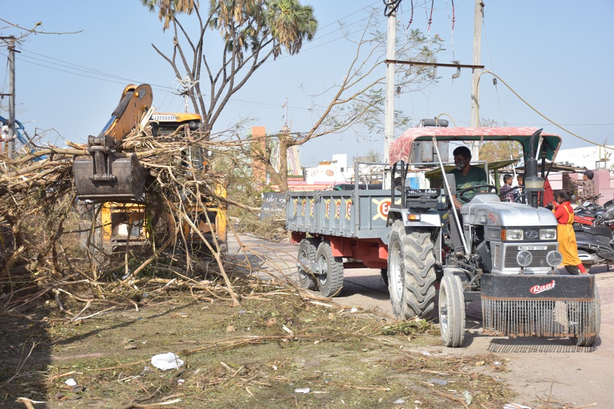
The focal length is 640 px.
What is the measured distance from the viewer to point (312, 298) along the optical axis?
9.33 m

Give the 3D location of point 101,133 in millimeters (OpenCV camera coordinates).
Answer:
(-2722, -938, 8422)

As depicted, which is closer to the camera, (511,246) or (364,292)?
(511,246)

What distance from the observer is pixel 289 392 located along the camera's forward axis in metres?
5.23

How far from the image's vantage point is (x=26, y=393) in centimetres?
527

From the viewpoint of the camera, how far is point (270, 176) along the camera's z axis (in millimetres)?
12023

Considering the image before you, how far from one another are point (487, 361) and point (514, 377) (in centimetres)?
47

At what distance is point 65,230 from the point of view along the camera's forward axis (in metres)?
9.59

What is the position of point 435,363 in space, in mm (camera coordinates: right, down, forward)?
(1211, 1502, 5984)

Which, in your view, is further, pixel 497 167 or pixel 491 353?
pixel 497 167

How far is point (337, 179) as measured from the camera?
45062mm

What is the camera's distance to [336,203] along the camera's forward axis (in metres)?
9.86

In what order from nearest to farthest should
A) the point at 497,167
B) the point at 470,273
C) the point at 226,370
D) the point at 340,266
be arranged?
the point at 226,370, the point at 470,273, the point at 497,167, the point at 340,266

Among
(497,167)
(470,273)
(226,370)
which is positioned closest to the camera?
(226,370)

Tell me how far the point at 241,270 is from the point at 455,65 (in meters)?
9.77

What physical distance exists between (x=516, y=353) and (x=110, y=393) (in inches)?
155

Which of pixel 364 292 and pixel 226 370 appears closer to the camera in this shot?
pixel 226 370

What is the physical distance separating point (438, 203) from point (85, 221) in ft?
21.3

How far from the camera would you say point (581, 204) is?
1455 centimetres

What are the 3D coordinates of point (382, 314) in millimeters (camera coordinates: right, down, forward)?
(1008, 1477, 8508)

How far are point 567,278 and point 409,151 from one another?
239 centimetres

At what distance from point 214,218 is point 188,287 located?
242cm

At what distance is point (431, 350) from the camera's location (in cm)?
658
